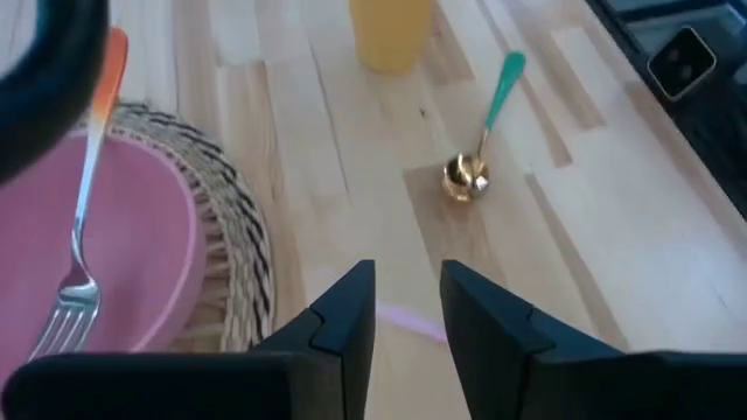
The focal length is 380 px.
Since the spoon at [465, 169] won't move, the pink bowl at [144, 238] must go to the right in the image to meet it.
Along the image's vertical axis, the fork at [74, 314] is displaced from the pink bowl at [144, 238] in this direction: down.
from the camera's view, the spoon at [465, 169] is, relative to the fork at [74, 314], on the right.
Toward the fork at [74, 314], the spoon at [465, 169] must move in the image in this vertical direction: down.
